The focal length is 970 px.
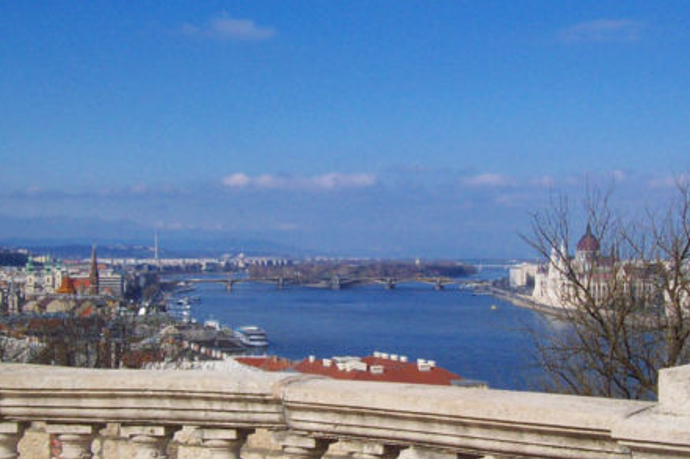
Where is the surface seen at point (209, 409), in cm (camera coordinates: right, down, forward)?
(-42, 57, 307)

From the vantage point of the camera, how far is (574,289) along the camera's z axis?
48.2ft

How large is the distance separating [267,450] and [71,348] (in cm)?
1528

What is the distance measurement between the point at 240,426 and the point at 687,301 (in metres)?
12.0

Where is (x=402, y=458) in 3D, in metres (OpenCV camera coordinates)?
(0.17, 0.68, 2.86)

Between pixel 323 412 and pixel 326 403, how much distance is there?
0.04 metres

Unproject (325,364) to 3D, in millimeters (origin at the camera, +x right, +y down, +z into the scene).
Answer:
(-364, 2541, 18310)

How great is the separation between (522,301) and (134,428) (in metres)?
26.8

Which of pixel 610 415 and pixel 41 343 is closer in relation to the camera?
pixel 610 415

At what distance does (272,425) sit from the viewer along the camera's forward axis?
3021 millimetres

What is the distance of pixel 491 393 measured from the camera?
102 inches

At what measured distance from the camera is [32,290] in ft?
126

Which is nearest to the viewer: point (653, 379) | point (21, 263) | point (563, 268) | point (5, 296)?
point (653, 379)

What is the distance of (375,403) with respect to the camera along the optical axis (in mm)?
2766

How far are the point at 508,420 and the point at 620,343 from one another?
11584 mm

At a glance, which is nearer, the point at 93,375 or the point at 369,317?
the point at 93,375

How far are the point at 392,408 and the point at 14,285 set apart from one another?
33088 mm

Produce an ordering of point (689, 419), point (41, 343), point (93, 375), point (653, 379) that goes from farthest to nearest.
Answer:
point (41, 343)
point (653, 379)
point (93, 375)
point (689, 419)

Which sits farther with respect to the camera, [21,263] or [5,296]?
[21,263]

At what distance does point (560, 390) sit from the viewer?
13.8m

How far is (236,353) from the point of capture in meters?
37.6

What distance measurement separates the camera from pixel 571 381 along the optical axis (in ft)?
49.4

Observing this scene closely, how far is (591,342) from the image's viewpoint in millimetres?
13901
